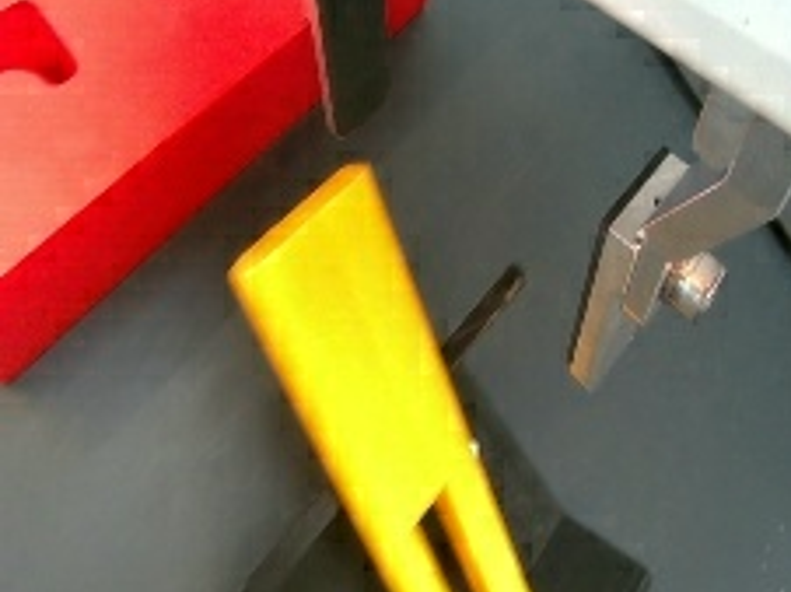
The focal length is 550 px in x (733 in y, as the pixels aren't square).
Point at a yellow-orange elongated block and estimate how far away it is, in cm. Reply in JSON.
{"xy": [330, 299], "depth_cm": 13.7}
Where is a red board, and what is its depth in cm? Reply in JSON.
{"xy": [155, 36], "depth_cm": 18.8}
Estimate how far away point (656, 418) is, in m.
0.275
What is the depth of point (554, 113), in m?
0.303
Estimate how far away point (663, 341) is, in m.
0.288
